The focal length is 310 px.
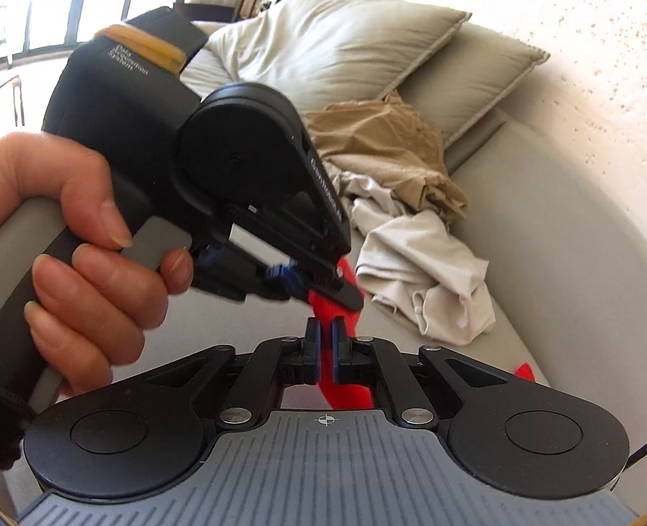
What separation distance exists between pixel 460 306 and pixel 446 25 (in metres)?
0.538

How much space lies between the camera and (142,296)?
93mm

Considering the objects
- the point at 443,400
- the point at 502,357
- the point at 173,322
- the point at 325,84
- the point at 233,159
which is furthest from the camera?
the point at 325,84

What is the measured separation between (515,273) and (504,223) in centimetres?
8.9

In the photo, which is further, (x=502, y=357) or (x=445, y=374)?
(x=502, y=357)

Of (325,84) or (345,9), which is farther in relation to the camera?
(345,9)

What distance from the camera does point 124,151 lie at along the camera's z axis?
7.9 cm

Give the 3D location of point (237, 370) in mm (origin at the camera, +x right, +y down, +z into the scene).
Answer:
(-26, 32, 85)

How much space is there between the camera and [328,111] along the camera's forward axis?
472 mm

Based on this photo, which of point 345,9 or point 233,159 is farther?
point 345,9

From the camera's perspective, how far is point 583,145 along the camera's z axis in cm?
41.6

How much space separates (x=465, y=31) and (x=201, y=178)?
0.684 metres

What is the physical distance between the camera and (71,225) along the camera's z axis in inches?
2.93

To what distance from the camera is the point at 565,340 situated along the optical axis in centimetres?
34.6

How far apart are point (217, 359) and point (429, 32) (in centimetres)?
64.3

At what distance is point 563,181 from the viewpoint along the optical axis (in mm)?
396

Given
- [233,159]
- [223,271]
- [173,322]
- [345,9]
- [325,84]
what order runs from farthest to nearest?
[345,9]
[325,84]
[173,322]
[223,271]
[233,159]

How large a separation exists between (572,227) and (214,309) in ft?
1.695

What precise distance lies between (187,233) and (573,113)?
2.331 feet

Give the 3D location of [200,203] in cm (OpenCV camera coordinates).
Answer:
(-4.3, -2.1, 10.1)

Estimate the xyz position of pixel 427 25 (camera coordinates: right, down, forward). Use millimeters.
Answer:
(202, -466, 444)

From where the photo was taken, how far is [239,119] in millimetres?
81

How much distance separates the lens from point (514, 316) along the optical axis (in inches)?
16.29
